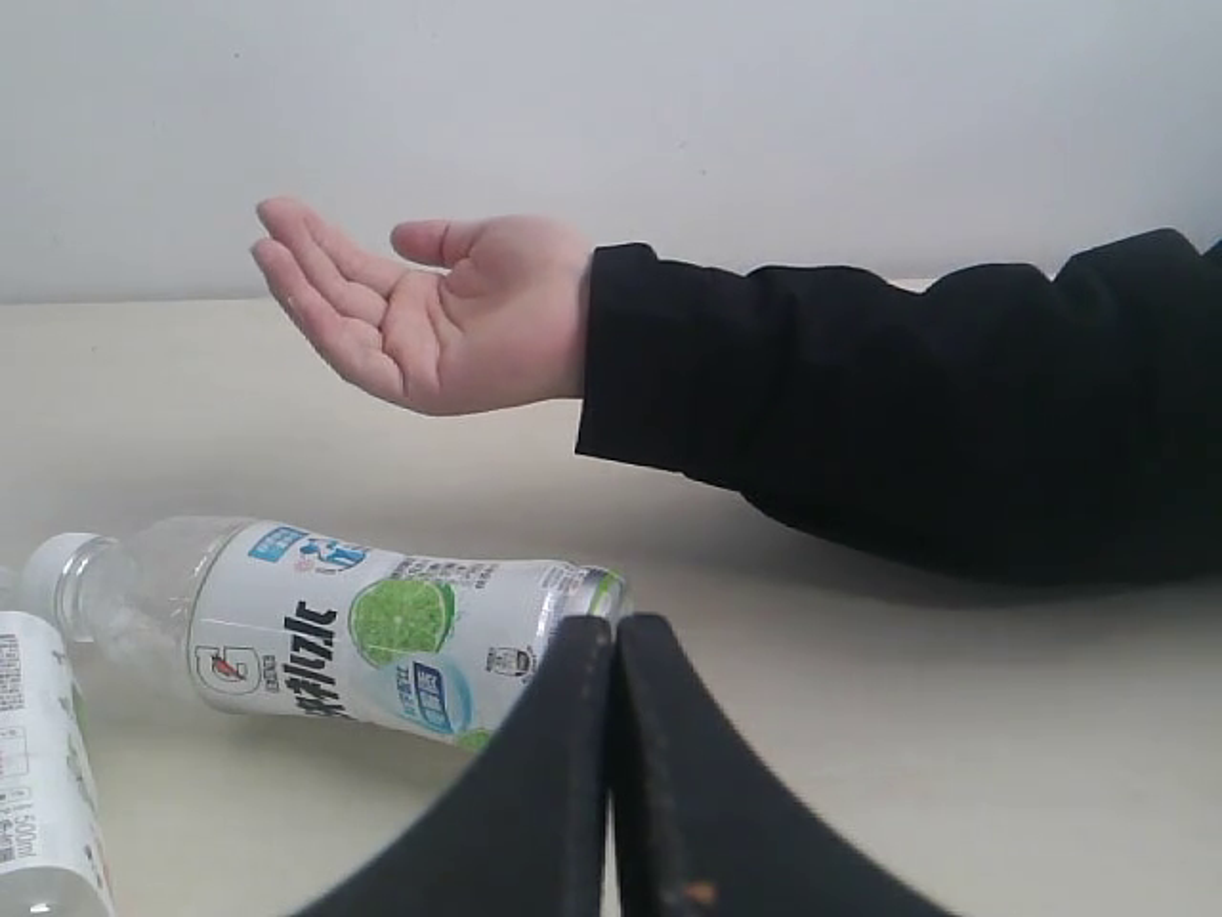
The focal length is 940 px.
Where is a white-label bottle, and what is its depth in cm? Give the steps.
Location: (249, 616)
Edge pixels: (306, 713), (330, 537)
Size in the image = sqrt((330 - 306)**2 + (713 - 537)**2) = 178 px
True size ~ 5.9 cm
Distance from the camera = focal length * true size / size in the image = 940 * 5.9 / 178 = 31.2 cm
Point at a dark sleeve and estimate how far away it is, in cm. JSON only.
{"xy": [1012, 425], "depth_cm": 33.5}
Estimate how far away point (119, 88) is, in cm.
58.2
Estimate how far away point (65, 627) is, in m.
0.34
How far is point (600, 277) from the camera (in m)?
0.34
